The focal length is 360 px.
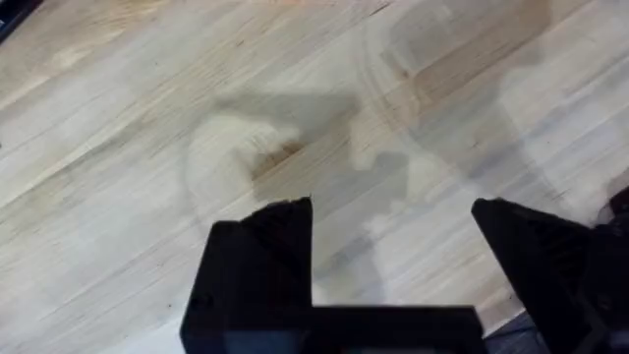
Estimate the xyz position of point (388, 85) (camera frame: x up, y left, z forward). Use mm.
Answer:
(121, -97, 452)

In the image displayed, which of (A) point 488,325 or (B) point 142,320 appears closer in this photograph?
(B) point 142,320

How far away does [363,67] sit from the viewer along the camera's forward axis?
1.466 ft

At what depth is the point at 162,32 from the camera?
42.4cm

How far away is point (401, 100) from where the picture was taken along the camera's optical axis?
455mm

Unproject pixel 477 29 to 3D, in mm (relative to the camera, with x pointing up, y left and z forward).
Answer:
(192, -210, 454)

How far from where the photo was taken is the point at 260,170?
0.450m

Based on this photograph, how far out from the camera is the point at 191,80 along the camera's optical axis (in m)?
0.432

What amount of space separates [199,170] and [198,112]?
0.232 ft

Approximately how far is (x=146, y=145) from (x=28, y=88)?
0.484 feet

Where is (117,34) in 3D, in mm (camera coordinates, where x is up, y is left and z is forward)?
(171, 228, 420)

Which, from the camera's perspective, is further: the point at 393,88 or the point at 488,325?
the point at 488,325

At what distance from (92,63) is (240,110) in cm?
17.9

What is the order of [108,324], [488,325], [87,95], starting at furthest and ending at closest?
[488,325] > [108,324] > [87,95]

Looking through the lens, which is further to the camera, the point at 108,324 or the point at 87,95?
the point at 108,324

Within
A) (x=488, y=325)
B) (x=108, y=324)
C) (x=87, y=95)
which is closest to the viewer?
(x=87, y=95)

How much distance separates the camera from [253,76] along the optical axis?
437 millimetres

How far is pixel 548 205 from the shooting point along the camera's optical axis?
487 millimetres

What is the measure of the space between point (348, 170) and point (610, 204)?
1.214ft

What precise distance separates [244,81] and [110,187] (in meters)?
0.209

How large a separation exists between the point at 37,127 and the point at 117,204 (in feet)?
0.416

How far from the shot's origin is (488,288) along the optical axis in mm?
493

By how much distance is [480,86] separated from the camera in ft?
1.514
